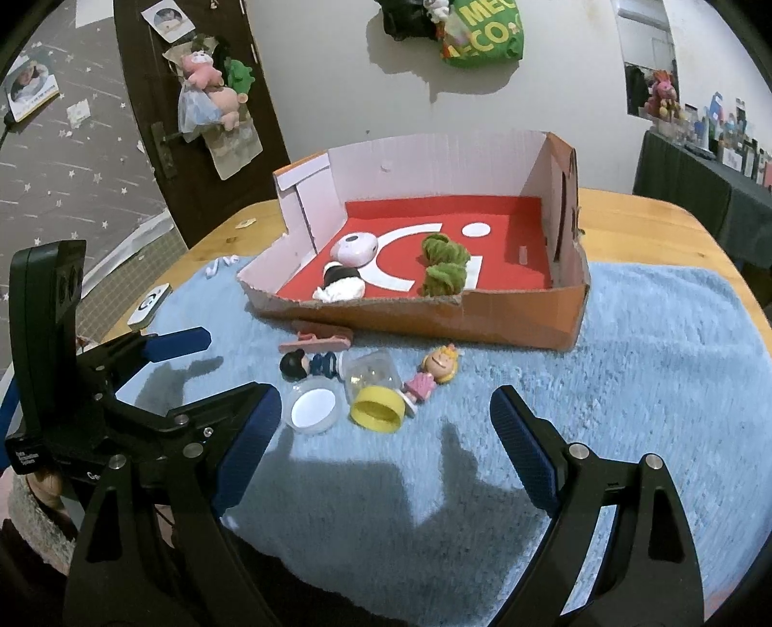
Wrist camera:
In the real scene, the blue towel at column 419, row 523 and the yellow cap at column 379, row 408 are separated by 6.9 centimeters, point to point.
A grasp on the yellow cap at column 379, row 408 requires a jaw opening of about 2.9 centimeters.
